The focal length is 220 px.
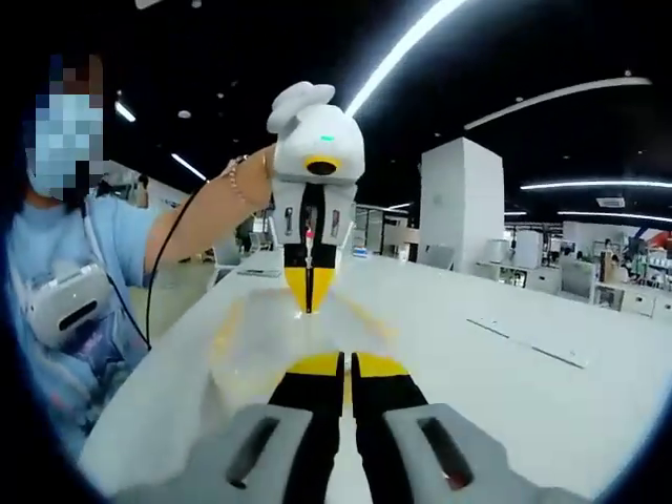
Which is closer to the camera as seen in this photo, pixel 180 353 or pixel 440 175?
pixel 180 353

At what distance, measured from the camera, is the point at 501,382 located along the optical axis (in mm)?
189

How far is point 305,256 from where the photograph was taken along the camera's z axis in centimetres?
20.8

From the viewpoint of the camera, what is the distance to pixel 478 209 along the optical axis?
287.9cm

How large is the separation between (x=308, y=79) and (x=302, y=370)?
3.335 metres

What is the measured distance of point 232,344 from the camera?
0.855 feet

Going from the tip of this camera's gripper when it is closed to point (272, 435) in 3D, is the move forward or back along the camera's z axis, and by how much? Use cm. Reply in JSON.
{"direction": "back", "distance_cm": 8.3}

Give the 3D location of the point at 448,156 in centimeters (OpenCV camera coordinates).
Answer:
(164.9, -161.2, 312.8)

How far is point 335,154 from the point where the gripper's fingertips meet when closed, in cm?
13.6

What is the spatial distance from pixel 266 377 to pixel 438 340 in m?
0.268

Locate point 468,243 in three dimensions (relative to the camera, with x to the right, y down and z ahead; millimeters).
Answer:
(1713, -173, 2835)

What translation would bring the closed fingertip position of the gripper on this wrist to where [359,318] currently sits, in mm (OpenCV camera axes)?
(11, 70, 300)

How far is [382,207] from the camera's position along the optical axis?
584.0 centimetres

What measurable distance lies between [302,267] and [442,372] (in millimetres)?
213

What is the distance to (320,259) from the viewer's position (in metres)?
0.213

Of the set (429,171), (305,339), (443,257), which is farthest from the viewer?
(429,171)

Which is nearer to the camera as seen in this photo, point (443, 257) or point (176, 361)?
point (176, 361)

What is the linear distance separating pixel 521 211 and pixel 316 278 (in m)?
6.248

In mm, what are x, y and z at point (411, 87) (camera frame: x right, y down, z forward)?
(830, -2215, 2235)

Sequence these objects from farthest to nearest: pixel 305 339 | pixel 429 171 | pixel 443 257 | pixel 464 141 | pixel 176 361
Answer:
pixel 429 171, pixel 464 141, pixel 443 257, pixel 305 339, pixel 176 361

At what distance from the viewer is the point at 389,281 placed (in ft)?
2.758

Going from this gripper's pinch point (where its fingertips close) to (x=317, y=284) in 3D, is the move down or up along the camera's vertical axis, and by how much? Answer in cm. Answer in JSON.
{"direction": "up", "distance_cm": 2.8}

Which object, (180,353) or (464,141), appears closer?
(180,353)

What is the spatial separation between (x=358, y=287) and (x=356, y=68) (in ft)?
9.183

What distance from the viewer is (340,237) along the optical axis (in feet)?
0.712

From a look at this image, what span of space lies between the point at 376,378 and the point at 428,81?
123.48 inches

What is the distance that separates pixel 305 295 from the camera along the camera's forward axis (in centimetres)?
21.1
